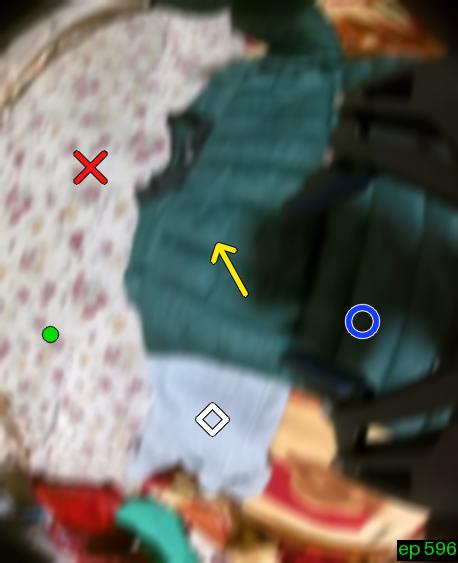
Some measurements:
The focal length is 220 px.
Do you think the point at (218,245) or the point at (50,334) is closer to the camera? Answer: the point at (218,245)
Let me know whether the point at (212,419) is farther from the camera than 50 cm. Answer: nope
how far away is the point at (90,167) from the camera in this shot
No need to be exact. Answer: 25 cm
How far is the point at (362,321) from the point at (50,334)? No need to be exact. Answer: 42 cm
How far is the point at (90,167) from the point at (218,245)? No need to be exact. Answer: 26 cm
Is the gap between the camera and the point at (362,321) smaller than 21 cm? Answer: yep
